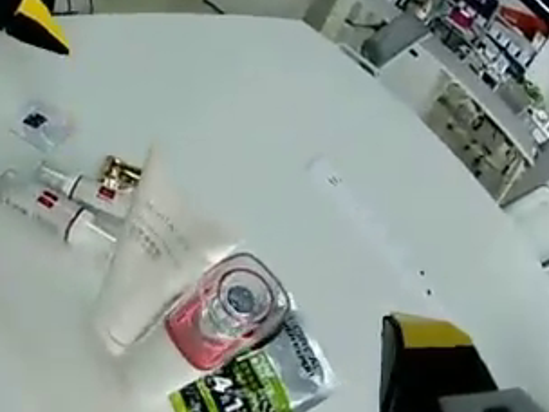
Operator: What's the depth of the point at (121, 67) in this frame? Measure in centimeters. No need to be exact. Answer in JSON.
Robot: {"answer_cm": 50}
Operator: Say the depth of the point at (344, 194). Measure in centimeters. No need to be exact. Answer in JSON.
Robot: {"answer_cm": 57}
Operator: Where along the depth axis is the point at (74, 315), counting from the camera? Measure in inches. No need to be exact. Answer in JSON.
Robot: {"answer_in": 10}
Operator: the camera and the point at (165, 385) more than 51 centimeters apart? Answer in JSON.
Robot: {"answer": false}
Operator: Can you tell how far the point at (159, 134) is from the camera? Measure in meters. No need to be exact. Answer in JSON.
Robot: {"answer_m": 0.45}
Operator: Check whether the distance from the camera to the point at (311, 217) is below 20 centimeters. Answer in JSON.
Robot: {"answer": false}
